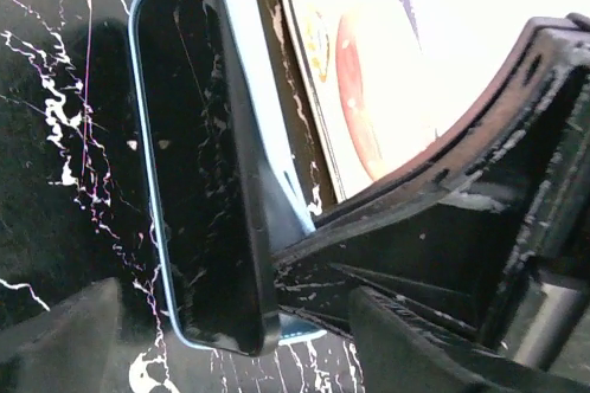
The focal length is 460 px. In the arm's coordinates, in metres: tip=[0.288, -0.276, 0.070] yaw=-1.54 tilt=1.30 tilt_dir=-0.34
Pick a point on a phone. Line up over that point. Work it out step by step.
Phone: at (220, 174)
Where the gripper would land: (116, 307)
Error right in the picture ≈ -0.006 m (as if seen from straight overhead; perspective puts the point's pixel right of the landing spot)
Error up in the picture ≈ 0.042 m
Picture right, in the arm's axes = (cos(yaw), sin(yaw)) = (cos(-1.54), sin(-1.54)) = (0.031, -1.000)
Picture up, in the arm's axes = (-sin(yaw), cos(yaw)) = (1.000, 0.031)
Move = error right × picture right + error up × picture up = -0.006 × (0.031, -1.000) + 0.042 × (1.000, 0.031) = (0.042, 0.007) m
Goal = tip + move = (0.288, -0.276) + (0.042, 0.007) = (0.330, -0.269) m
Distance to move = √(0.042² + 0.007²) = 0.043 m
Lined up before the move (within 0.02 m)? 0.043 ≥ 0.02, so no
